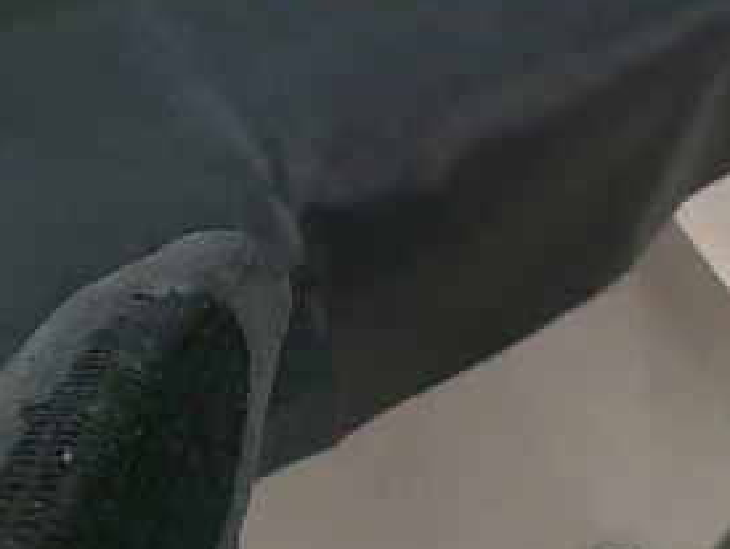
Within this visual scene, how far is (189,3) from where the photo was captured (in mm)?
220

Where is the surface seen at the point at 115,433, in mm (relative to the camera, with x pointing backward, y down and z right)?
(-75, 10, -16)

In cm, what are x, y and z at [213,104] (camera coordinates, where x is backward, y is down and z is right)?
(-21.4, -3.3, -2.9)

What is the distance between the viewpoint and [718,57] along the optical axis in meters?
0.245

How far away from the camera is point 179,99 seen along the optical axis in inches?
8.41

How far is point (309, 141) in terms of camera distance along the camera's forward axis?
0.701 feet

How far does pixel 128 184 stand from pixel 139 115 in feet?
0.046

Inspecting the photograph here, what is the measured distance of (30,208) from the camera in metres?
0.203

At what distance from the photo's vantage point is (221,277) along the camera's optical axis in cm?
9.2

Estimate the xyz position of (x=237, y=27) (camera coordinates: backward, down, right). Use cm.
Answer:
(-22.0, -4.9, -2.5)

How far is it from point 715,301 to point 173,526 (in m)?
0.926

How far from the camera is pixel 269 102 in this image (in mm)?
216

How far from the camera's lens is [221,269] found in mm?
94

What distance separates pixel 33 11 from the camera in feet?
0.705

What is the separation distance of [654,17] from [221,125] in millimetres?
98
